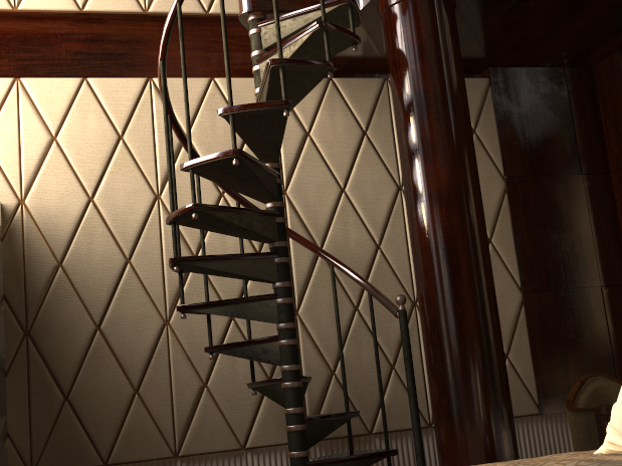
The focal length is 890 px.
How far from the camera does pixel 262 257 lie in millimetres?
3612

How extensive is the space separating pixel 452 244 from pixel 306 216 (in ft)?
3.41

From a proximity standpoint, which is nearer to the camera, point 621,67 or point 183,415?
point 183,415

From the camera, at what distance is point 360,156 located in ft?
14.6

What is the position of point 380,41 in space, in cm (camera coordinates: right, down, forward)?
(33, -92, 425)

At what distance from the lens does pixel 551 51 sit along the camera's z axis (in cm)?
462

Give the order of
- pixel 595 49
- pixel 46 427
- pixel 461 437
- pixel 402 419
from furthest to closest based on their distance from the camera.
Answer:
pixel 595 49 > pixel 402 419 > pixel 46 427 > pixel 461 437

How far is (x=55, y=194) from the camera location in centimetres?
402

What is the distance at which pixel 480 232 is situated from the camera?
3505mm

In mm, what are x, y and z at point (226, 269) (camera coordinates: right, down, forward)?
(-337, 146, 3565)

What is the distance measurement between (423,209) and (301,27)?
0.94 metres

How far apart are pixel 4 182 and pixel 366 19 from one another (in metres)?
1.77

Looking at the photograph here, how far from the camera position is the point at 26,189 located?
13.1 ft

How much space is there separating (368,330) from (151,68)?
1661 mm

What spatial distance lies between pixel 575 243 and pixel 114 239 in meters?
2.36

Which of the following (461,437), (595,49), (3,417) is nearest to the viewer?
(461,437)

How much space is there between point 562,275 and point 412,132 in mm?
1492

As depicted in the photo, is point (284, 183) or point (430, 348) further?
point (284, 183)

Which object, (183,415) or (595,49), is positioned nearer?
(183,415)

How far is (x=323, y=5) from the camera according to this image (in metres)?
3.51

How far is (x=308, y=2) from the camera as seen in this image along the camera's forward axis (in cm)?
385

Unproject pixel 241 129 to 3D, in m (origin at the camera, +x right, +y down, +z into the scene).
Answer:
(-0.27, -0.41, 3.46)

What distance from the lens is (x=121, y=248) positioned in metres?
4.06
